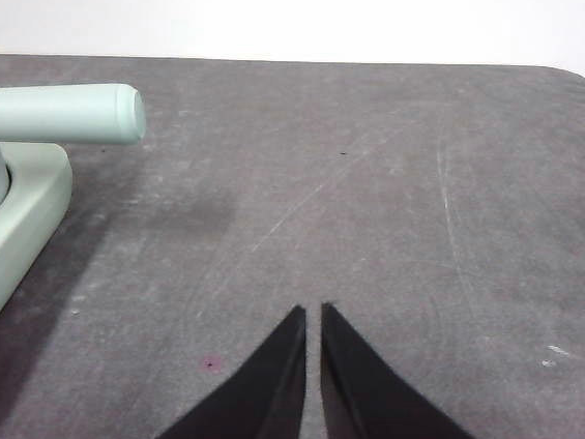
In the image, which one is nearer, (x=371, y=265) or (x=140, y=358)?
(x=140, y=358)

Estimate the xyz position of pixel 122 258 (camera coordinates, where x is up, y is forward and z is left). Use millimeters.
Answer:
(-26, 317, 113)

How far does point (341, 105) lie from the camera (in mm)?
544

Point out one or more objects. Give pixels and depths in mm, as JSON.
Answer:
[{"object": "grey mat", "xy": [386, 199], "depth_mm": 382}]

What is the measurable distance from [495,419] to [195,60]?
0.592 m

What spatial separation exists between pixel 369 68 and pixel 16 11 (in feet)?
1.595

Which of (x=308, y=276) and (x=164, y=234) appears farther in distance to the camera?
(x=164, y=234)

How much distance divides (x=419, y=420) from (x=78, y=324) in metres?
0.246

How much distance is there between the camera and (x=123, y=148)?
1.453 feet

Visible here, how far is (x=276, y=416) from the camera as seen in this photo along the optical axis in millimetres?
79

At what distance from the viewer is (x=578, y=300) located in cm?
29.2

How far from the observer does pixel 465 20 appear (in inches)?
25.39

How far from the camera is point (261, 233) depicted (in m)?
0.343

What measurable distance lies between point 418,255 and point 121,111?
0.211 meters

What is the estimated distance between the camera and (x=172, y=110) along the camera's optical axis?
20.46 inches

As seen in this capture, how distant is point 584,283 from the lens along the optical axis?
30.5 centimetres

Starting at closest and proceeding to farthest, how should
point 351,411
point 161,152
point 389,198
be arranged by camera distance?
point 351,411 → point 389,198 → point 161,152

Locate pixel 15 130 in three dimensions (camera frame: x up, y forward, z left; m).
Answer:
(0.044, 0.236, 0.136)
